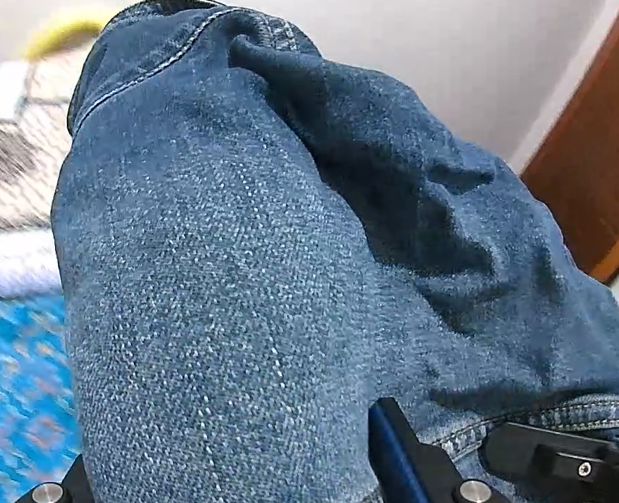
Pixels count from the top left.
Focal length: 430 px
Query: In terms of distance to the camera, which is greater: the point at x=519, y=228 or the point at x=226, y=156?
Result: The point at x=519, y=228 is deeper.
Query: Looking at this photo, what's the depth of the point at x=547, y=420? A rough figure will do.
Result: Roughly 13 centimetres from the viewpoint.
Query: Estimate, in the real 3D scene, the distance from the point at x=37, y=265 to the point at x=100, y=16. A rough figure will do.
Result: I'd say 116 centimetres.
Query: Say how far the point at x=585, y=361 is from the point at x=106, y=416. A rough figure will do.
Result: The distance is about 16 centimetres.
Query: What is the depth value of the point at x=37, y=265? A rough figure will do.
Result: I'd say 37 centimetres.
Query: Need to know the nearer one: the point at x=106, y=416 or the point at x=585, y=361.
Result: It looks like the point at x=106, y=416 is nearer.
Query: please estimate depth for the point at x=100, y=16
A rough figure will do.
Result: Roughly 113 centimetres.
